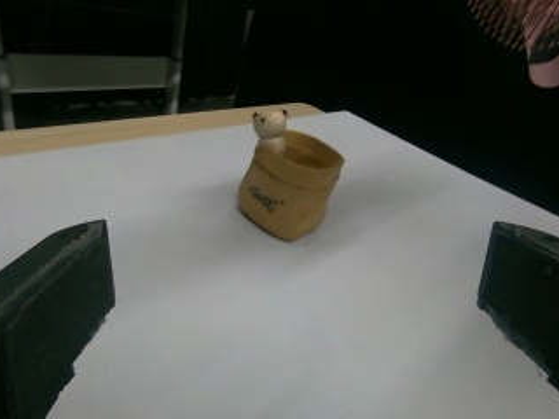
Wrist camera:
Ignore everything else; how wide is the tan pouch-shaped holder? 7.4 cm
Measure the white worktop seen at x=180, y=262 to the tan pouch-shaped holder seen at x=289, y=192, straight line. 10.4 cm
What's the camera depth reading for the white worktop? 29.0 cm
